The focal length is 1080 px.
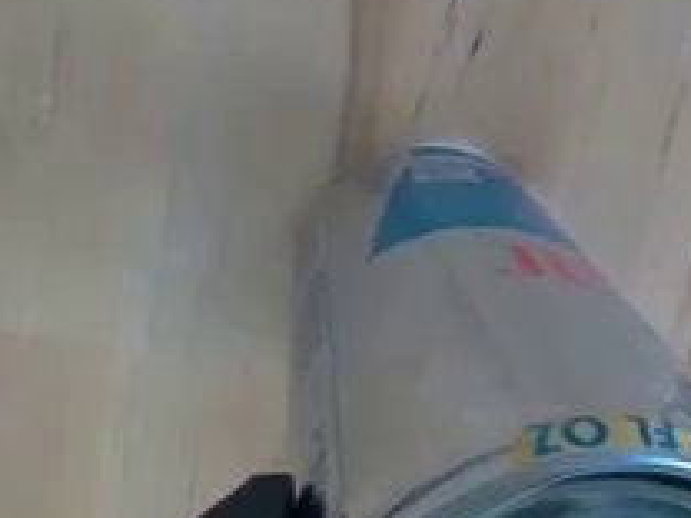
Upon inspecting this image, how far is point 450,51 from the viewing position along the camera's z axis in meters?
0.207

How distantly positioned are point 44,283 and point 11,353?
1.6 centimetres

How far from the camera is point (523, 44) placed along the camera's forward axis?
20.7 centimetres

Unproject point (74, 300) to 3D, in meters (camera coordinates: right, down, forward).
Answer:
(-0.051, 0.008, 0.216)

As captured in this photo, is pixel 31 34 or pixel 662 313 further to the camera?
pixel 662 313

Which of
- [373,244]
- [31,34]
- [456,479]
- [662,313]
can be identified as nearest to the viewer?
[456,479]

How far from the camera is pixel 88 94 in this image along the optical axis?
0.206 m

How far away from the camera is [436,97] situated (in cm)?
20.9

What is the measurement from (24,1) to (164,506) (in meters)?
0.102

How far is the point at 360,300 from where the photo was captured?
0.442ft

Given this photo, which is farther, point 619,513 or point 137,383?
point 137,383

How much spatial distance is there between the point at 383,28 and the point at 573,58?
0.037m

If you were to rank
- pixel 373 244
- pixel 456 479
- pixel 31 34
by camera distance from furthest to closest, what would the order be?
pixel 31 34
pixel 373 244
pixel 456 479

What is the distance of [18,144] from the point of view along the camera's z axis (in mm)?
208

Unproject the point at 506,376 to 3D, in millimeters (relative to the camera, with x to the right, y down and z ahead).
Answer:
(15, 11, 97)

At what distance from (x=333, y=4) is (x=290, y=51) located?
0.038ft

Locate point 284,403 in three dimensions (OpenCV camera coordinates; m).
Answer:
(-0.012, 0.030, 0.224)

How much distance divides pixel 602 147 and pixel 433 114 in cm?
3.5

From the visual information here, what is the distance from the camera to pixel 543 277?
0.408 ft

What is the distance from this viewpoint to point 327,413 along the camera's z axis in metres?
0.112

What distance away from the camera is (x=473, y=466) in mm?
84

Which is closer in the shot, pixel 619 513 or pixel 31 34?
pixel 619 513

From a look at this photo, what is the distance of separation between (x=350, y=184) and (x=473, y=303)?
95 millimetres
